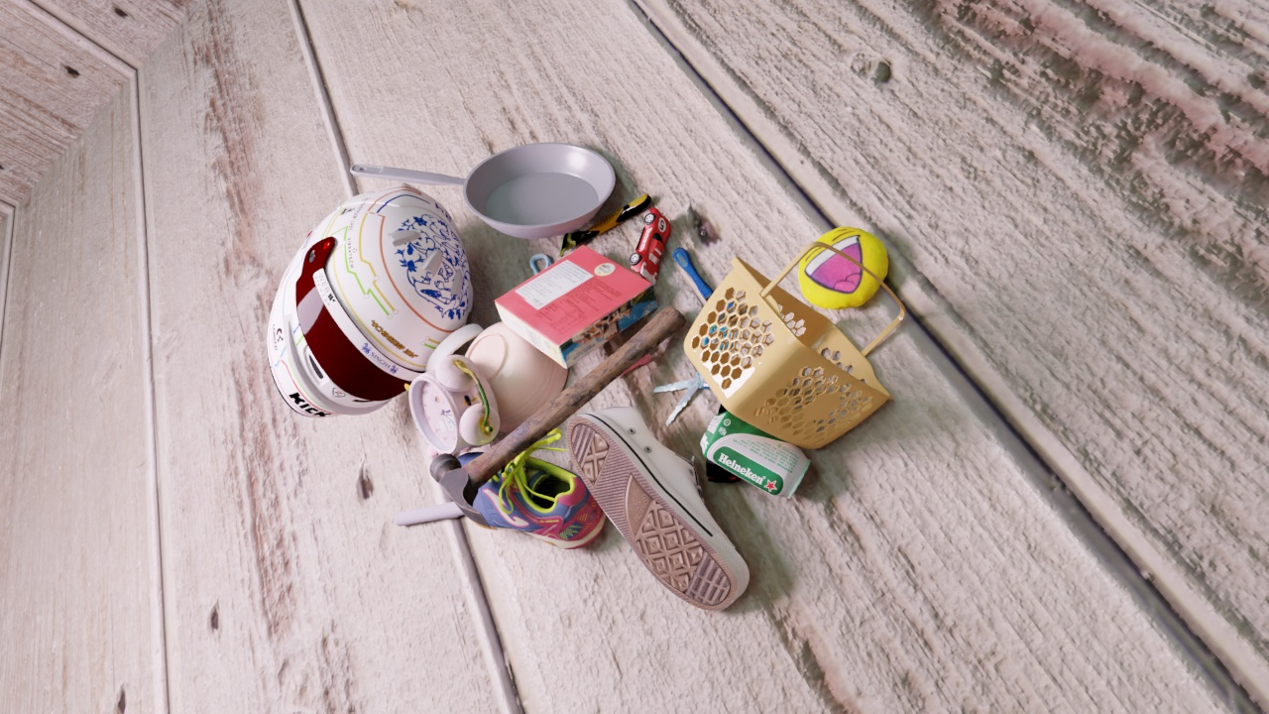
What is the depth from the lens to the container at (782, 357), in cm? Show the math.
Opposite edges: (716, 288), (888, 401)
Physical size parallel to the image plane ≈ 19.1 cm
Size in the image = √((888 - 716)² + (401 - 288)²) = 206 px
Focal length ≈ 910 px
Distance = focal length · physical size / size in the image = 910 · 19.1 / 206 = 84.4 cm
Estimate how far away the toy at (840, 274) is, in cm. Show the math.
Opposite edges: (797, 268), (888, 268)
Physical size parallel to the image plane ≈ 9.4 cm
Size in the image = 888 - 797 = 91 px
Distance = focal length · physical size / size in the image = 910 · 9.4 / 91 = 94.0 cm
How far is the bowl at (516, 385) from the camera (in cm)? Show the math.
Opposite edges: (480, 333), (539, 409)
Physical size parallel to the image plane ≈ 12.2 cm
Size in the image = √((539 - 480)² + (409 - 333)²) = 96 px
Distance = focal length · physical size / size in the image = 910 · 12.2 / 96 = 115.6 cm
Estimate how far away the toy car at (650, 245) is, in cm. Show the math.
Opposite edges: (660, 211), (641, 275)
Physical size parallel to the image plane ≈ 8.2 cm
Size in the image = √((660 - 641)² + (275 - 211)²) = 67 px
Distance = focal length · physical size / size in the image = 910 · 8.2 / 67 = 111.4 cm
